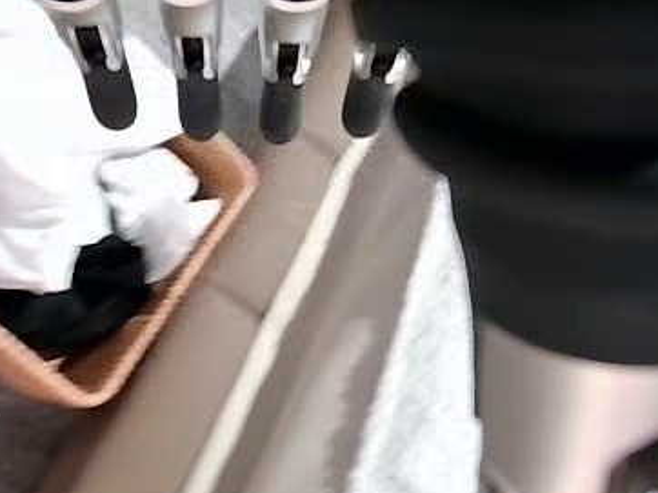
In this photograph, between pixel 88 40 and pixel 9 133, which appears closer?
pixel 88 40

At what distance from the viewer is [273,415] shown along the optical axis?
471 millimetres

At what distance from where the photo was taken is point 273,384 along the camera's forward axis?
0.48 meters

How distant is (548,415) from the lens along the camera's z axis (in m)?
0.09

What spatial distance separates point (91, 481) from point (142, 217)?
0.23 metres

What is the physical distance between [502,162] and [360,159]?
0.56 metres

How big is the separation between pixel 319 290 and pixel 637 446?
456 millimetres

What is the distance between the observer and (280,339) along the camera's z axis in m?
0.51

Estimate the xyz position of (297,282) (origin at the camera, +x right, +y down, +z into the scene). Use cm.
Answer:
(-3.1, 3.5, 53.9)

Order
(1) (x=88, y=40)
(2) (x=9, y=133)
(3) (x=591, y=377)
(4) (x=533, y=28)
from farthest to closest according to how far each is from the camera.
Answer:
(2) (x=9, y=133)
(1) (x=88, y=40)
(3) (x=591, y=377)
(4) (x=533, y=28)

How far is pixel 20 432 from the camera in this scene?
0.51 meters

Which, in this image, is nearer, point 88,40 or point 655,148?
point 655,148

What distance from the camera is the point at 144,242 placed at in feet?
1.63

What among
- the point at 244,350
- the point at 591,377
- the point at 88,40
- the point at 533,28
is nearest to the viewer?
the point at 533,28

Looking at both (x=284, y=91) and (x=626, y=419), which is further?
(x=284, y=91)

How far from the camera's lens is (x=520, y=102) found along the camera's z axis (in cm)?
6.4

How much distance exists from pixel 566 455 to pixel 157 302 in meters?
0.44

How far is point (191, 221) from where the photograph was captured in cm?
52.3

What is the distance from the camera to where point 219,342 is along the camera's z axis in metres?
0.50

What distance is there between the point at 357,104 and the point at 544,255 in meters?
0.10

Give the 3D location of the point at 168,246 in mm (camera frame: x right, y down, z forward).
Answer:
(-146, 0, 506)

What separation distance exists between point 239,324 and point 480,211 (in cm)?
45.2

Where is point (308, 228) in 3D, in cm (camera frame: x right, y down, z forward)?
(-2.2, -1.7, 56.8)
